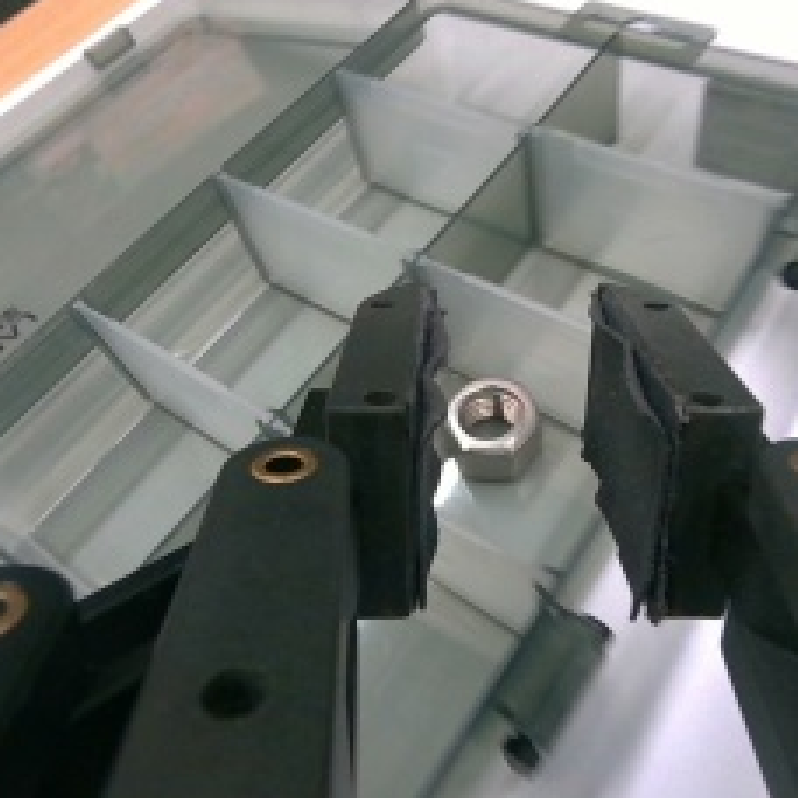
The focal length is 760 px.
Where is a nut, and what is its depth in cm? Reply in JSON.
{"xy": [495, 439], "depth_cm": 18.0}
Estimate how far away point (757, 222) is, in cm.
16.7
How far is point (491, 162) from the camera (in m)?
0.20
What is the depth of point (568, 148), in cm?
18.4
